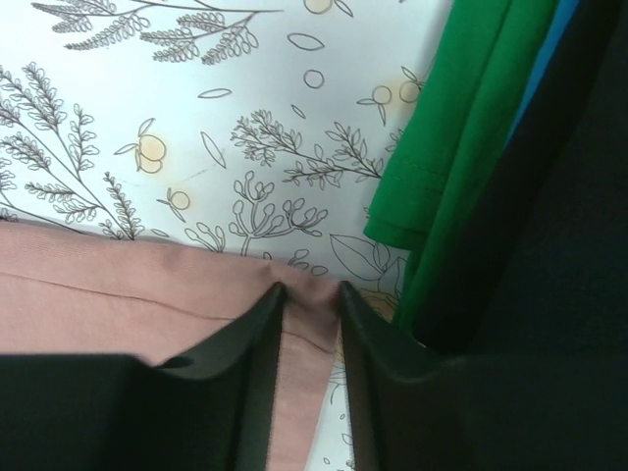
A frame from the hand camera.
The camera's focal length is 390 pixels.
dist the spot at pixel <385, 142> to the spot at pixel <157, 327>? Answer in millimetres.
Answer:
I'd say 118 mm.
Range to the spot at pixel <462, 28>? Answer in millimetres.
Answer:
Close to 110 mm.
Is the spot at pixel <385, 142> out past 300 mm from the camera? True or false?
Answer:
False.
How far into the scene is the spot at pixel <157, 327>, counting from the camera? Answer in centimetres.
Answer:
Estimated at 16.1 cm.
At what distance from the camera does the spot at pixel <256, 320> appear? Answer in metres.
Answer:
It's roughly 0.102 m from the lens.
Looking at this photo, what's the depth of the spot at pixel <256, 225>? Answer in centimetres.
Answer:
Depth: 14.4 cm.
